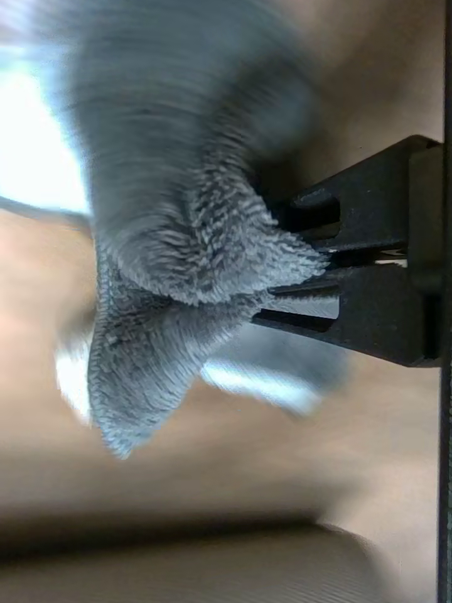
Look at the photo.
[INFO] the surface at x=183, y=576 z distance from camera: 25.1 centimeters.
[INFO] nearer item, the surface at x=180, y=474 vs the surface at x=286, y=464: The surface at x=180, y=474.
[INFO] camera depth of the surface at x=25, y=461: 19.2 centimeters.
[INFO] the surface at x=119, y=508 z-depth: 24.9 centimeters.
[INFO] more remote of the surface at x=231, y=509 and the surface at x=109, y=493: The surface at x=231, y=509.
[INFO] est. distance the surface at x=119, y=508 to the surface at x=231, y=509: 9.5 centimeters.
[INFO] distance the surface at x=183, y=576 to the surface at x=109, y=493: 7.5 centimeters.
